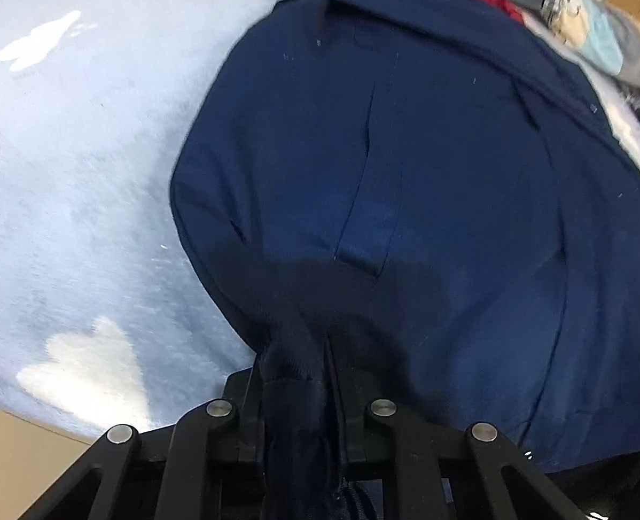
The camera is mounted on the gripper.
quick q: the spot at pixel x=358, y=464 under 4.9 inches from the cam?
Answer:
yep
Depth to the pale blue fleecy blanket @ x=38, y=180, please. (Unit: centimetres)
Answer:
~13.6 centimetres
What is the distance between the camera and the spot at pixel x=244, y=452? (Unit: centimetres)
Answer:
~6.4 centimetres
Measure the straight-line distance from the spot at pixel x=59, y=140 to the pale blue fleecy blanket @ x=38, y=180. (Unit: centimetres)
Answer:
~3.0 centimetres
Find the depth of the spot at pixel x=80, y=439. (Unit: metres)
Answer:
~0.105 metres
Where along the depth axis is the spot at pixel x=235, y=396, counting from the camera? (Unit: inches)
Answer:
~3.3 inches
